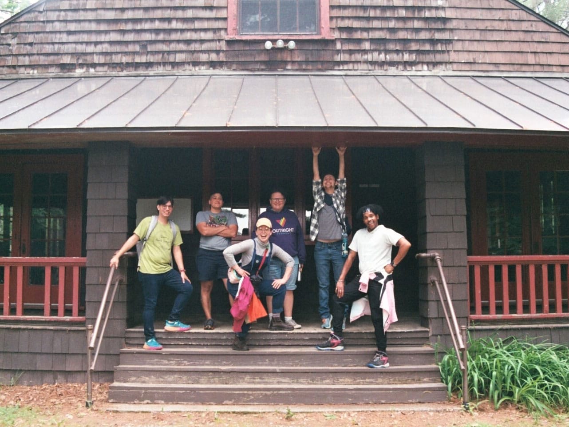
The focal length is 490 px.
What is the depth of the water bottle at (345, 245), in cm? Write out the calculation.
Opposite edges: (345, 233), (345, 257)
True size: about 27.0 cm
Size in the image = 257 - 233 = 24 px
Distance = focal length * true size / size in the image = 490 * 27.0 / 24 = 551.2 cm
